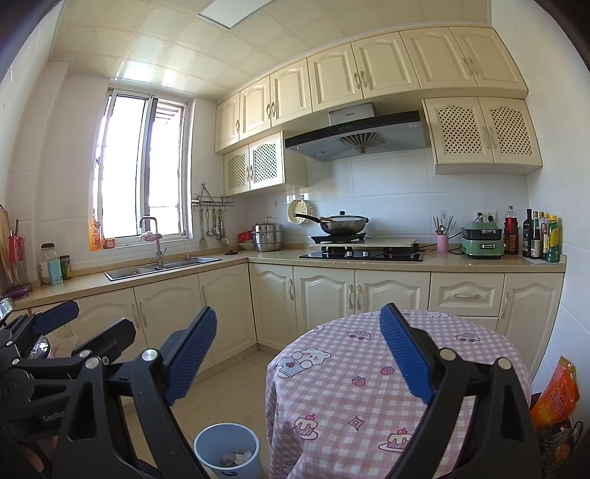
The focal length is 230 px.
Checking: how far is the point at (353, 360) from my camera right now, in metres?
=> 0.44 m.
How much extra distance from the camera does the point at (219, 127) have compared with the point at (182, 311), in metres?
=> 0.75 m.
Report the point-to-point distance between the point at (158, 218) and the point at (182, 311). Answer in metres.
=> 1.00 m.
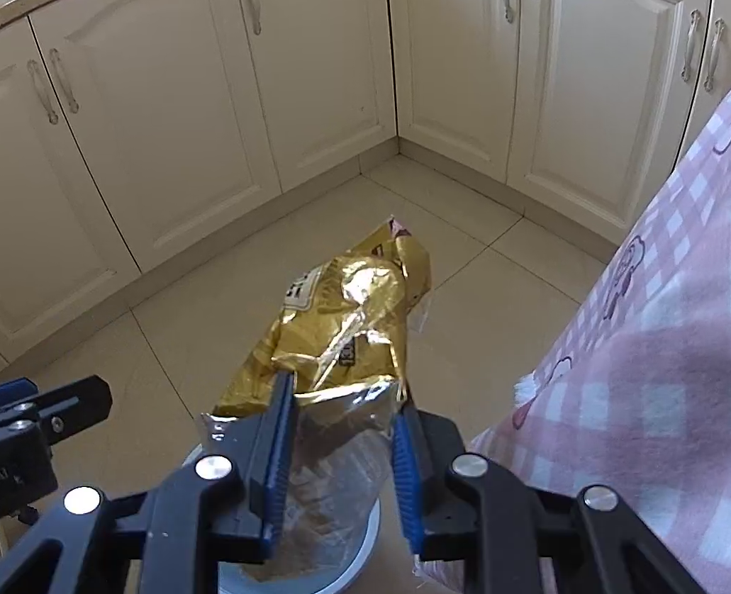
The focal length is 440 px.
Checking: how far is the point at (86, 201) from my camera right now, in metres?
=> 0.76 m.
How much extra distance from the camera does the point at (525, 100) have compared with the point at (671, 27), in metres?
=> 0.37 m.
Report the point-to-point distance between the point at (152, 122) and the point at (244, 339). Answer in metres.
=> 0.51 m.
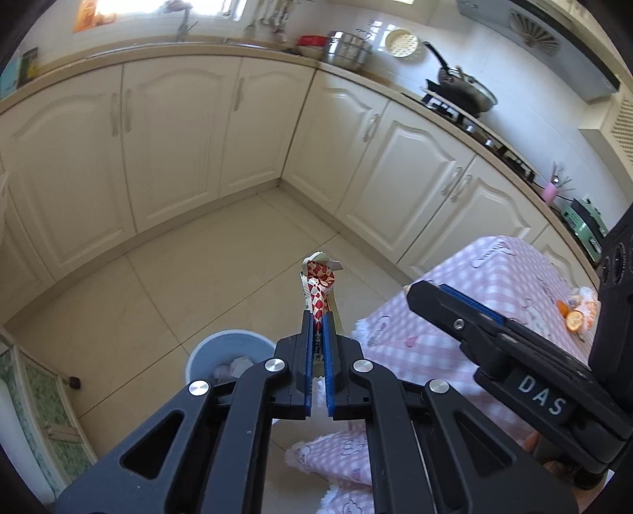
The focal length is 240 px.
Checking: how far is the point at (158, 103) from my camera right now, in metres?
=> 0.52 m.
How much extra distance from the camera does the point at (326, 53) have compared with the point at (194, 102), in metres?
=> 0.45 m.
Report the point-to-point distance between the point at (326, 53) and the point at (316, 436). Answer in metres.
=> 1.82 m.
